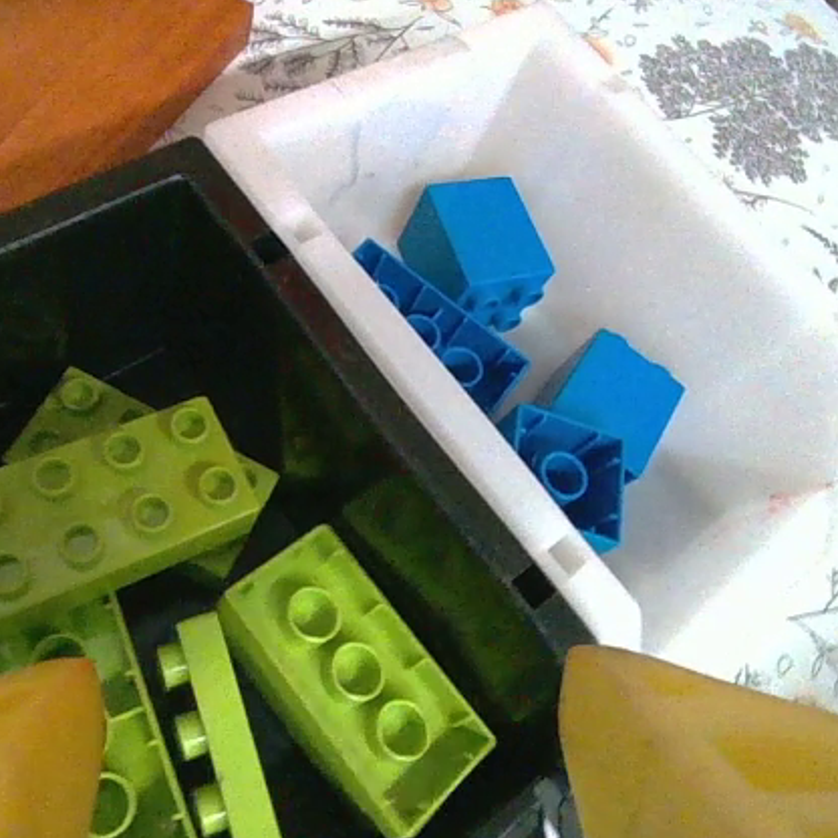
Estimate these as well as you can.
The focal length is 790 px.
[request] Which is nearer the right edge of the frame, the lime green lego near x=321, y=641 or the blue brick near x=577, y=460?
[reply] the blue brick
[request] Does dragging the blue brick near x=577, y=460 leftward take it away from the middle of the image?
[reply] no
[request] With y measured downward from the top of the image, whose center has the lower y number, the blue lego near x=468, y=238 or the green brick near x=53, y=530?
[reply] the blue lego
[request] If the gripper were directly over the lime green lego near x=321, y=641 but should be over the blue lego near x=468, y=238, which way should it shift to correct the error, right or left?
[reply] right
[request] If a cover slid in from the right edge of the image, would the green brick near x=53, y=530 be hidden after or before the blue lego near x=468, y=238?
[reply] after
